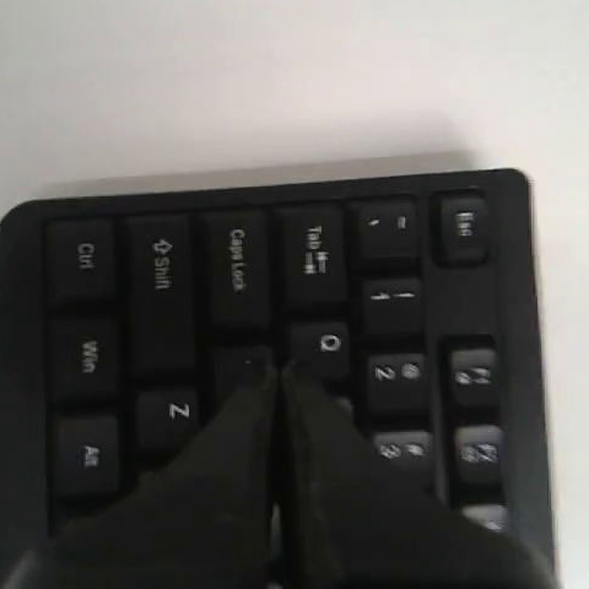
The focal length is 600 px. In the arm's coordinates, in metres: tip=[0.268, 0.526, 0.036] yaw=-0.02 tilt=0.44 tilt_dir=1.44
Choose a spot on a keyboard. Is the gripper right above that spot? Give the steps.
Keyboard: at (163, 270)
Spot straight below the gripper: (265, 404)
Error right in the image ≈ -0.027 m
Error up in the image ≈ 0.035 m
Image right, in the arm's axes = (cos(yaw), sin(yaw)) = (cos(-0.02), sin(-0.02)) = (1.000, -0.020)
Image up, in the arm's axes = (-sin(yaw), cos(yaw)) = (0.020, 1.000)
Move = error right × image right + error up × image up = -0.027 × (1.000, -0.020) + 0.035 × (0.020, 1.000) = (-0.026, 0.036) m
New position = tip + move = (0.268, 0.526) + (-0.026, 0.036) = (0.242, 0.562) m
Distance to move = √((-0.026)² + 0.036²) = 0.044 m
Lined up (within 0.02 m)? 0.044 ≥ 0.02, so no
